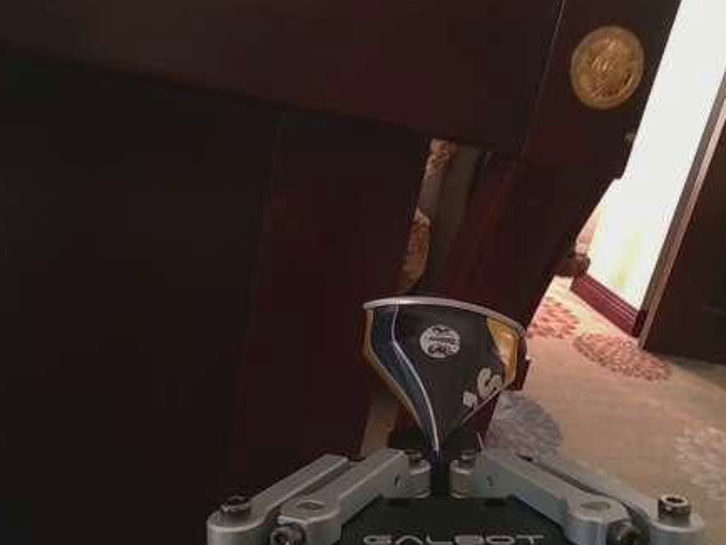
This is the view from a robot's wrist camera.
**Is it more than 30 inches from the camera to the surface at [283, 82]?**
no

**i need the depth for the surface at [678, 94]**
The surface at [678, 94] sits about 2.070 meters away.

